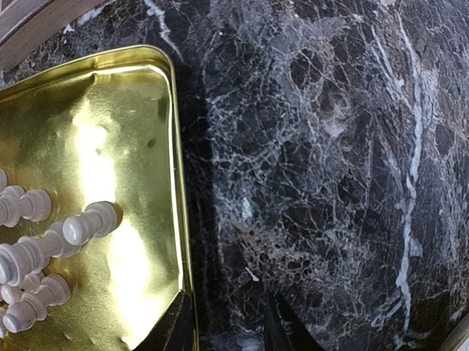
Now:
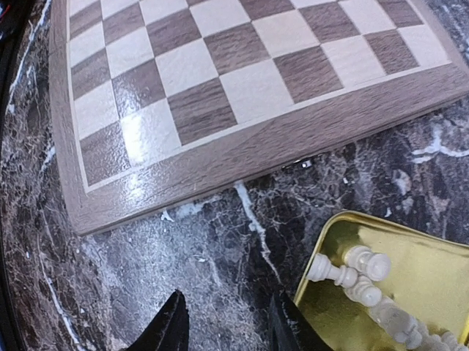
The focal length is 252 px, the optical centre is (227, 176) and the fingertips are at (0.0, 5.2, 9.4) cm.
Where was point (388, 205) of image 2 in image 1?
out of view
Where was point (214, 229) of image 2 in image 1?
[111, 23]
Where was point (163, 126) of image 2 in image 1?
out of view
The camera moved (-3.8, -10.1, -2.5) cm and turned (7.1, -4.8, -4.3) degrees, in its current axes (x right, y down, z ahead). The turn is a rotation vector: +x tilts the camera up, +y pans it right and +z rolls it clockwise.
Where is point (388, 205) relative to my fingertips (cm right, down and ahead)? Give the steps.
In image 1: out of view, so can't triangulate
Estimated depth ≈ 13.2 cm
Right of the camera ≈ 9.9 cm
Down from the camera ≈ 1.8 cm
From the fingertips = (right, down, depth) - fingertips = (9.9, 1.8, 13.2) - (0.0, 5.2, 9.4) = (9.9, -3.4, 3.8) cm
If I closed now, would that point be between the fingertips? no
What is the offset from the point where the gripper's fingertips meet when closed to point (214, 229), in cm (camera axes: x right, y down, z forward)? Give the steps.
In image 1: (111, 23)
Lens distortion: too large to triangulate
Estimated depth ≈ 14.4 cm
Right of the camera = (x - centre x) * depth / focal length = (214 - 227) * 14.4 / 252 = -0.7 cm
Down from the camera = (y - centre y) * depth / focal length = (229 - 176) * 14.4 / 252 = 3.0 cm
From the fingertips = (right, down, depth) - fingertips = (-0.7, 3.0, 14.4) - (0.0, 5.2, 9.4) = (-0.7, -2.2, 5.0) cm
If I closed now, would that point be between the fingertips? no
